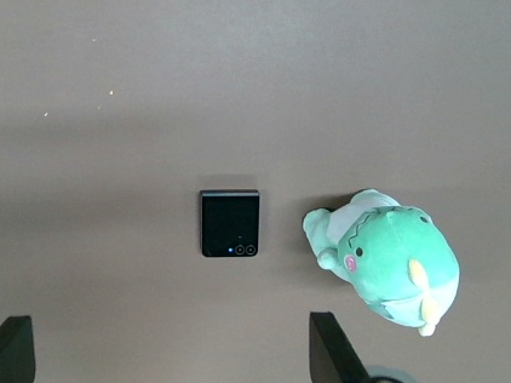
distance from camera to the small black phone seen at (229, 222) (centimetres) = 57.4
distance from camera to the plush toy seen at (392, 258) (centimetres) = 41.4
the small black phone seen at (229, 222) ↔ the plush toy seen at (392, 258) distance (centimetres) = 21.0
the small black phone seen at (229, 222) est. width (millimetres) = 70
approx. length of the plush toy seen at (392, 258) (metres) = 0.150
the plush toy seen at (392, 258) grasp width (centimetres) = 10.0
